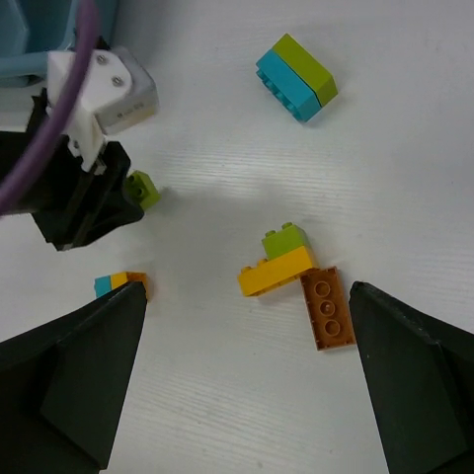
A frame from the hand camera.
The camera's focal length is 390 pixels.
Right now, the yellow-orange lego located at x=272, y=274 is 16.8 centimetres from the gripper tips.
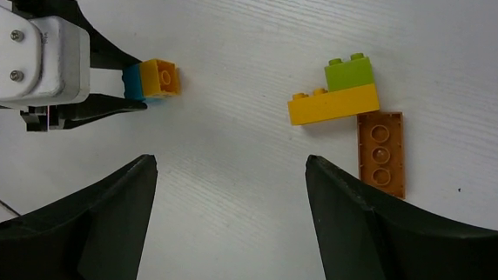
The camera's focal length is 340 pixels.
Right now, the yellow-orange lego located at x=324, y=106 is 12.4 centimetres from the gripper tips.
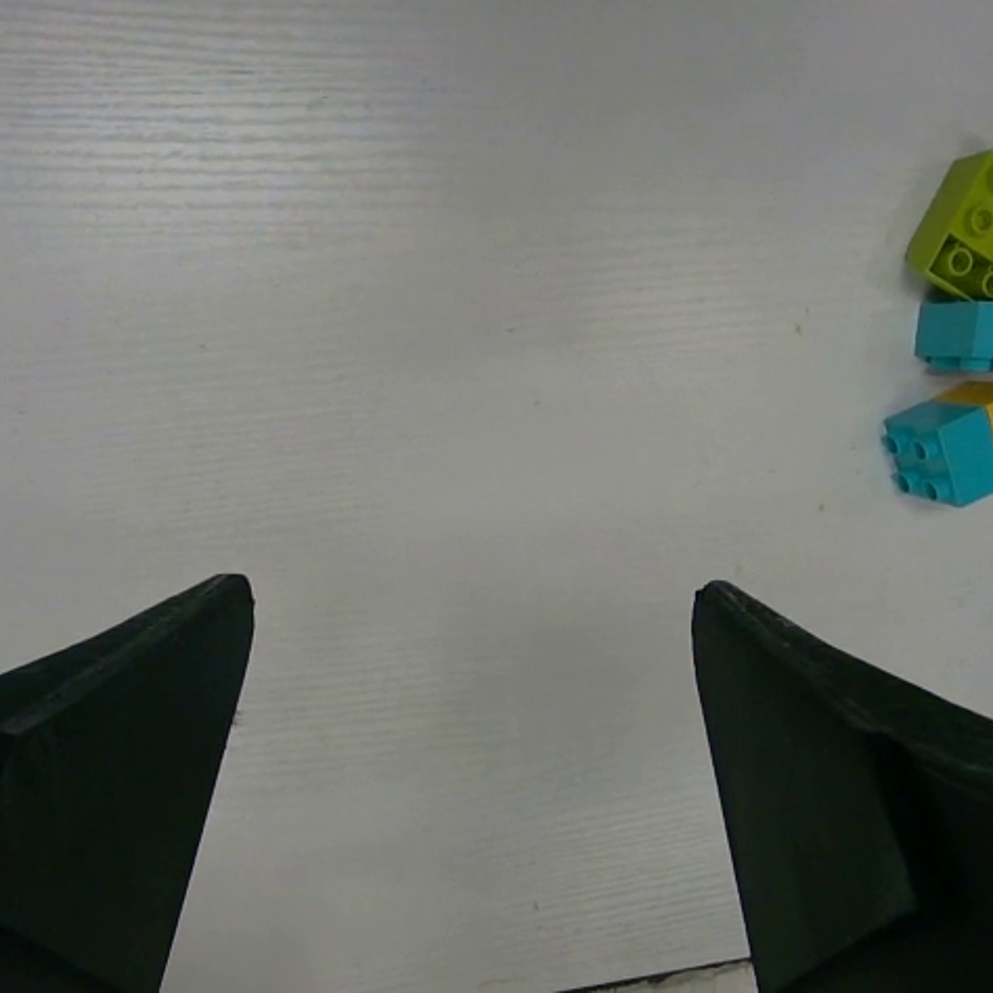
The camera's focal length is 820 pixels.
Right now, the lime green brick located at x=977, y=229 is 24.3 centimetres from the gripper tips.
